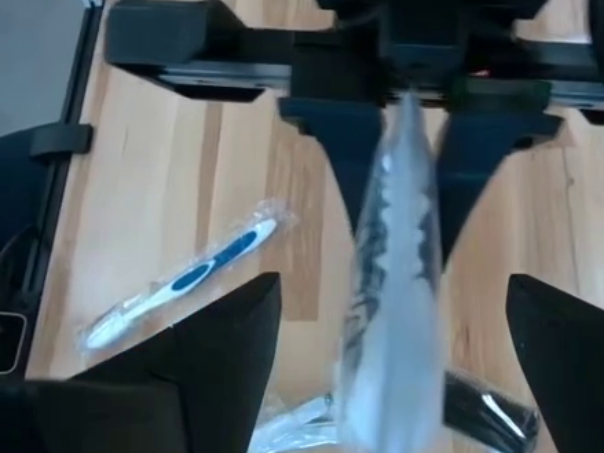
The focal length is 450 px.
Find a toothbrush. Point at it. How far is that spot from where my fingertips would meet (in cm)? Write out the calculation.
Where the fingertips would meet: pixel (395, 290), depth: about 10.9 cm
Toothbrush: pixel (114, 322), depth: about 31.8 cm
Forward = object depth - fingertip depth = 31.8 - 10.9 = 20.9 cm
Right of the fingertips: about -18.0 cm
Down from the fingertips: about 5.9 cm
Straight-line distance = sqrt(forward^2 + right^2 + down^2) = sqrt(20.9^2 + (-18.0)^2 + 5.9^2) = 28.2 cm
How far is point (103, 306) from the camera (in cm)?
33.3
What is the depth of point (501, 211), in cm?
28.9
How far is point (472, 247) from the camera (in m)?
0.29
